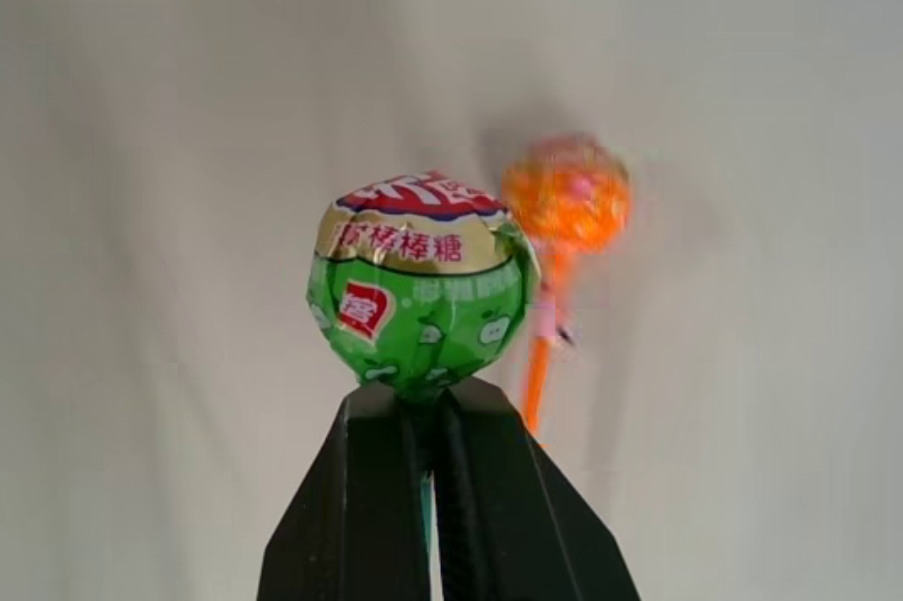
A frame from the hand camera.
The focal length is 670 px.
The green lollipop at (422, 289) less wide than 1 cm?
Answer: no
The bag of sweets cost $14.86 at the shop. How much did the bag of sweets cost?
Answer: $14.86
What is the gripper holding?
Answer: The gripper is holding a lollipop in a green, gold and red wrapper.
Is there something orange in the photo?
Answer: Yes, there is an orange lollipop lying on the pale surface.
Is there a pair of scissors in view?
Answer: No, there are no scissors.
